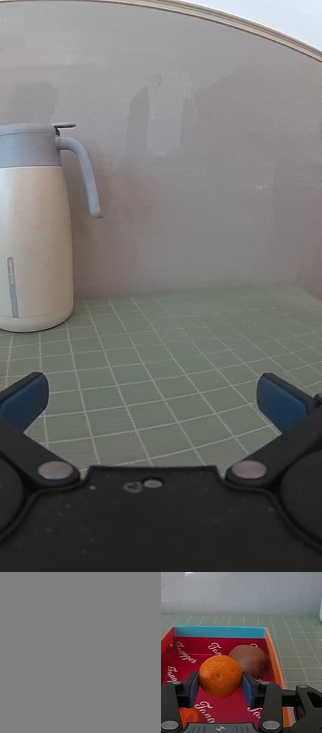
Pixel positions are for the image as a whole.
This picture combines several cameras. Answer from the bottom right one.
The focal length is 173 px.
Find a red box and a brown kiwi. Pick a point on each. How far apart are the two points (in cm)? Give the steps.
Red box: at (184, 654), depth ≈ 31.6 cm
Brown kiwi: at (248, 660), depth ≈ 23.5 cm
Difference in the image plane ≈ 10.7 cm
Depth difference = 31.6 - 23.5 = 8.1 cm
Distance = sqrt(difference in the image plane^2 + depth difference^2) = sqrt(10.7^2 + 8.1^2) = 13.4 cm
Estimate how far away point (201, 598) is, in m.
0.520
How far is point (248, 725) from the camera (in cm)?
6.1
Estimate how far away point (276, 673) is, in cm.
18.9
